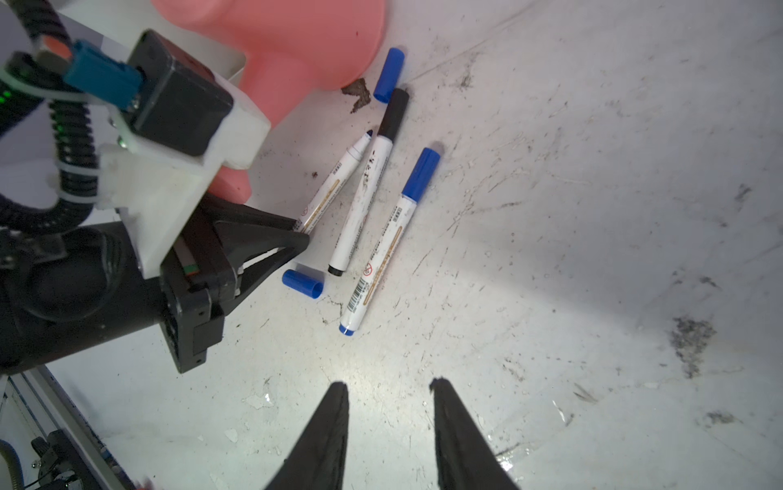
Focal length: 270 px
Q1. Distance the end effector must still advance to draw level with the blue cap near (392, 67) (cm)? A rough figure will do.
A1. Around 18 cm

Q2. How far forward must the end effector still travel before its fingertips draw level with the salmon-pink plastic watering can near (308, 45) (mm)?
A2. Around 168 mm

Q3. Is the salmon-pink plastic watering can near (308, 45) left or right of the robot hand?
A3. Left

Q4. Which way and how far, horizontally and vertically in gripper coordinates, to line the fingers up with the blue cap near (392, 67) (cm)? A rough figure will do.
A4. Right: 1 cm; up: 10 cm

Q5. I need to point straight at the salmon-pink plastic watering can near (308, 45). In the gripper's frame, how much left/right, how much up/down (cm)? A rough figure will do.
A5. Left: 5 cm; up: 11 cm

